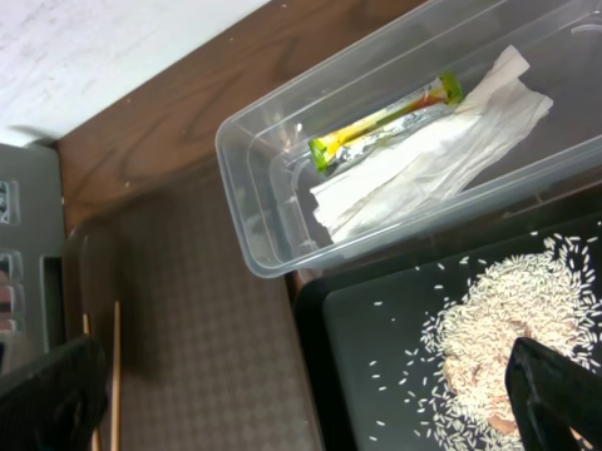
From the current fingertip position, the wrapper near x=386, y=117 is reached by moving seven centimetres right, one centimetre up and twenty-eight centimetres forward.
Horizontally, the brown tray near x=205, y=313 is offset from the gripper to the left.
Relative to the jaws, the side-to-side position of the black tray near x=368, y=338 is six centimetres right.
Measured along the approach axis, the fingertips are short of the black tray near x=368, y=338 by twenty centimetres.
The brown tray near x=205, y=313 lies at roughly forty-two centimetres from the camera.
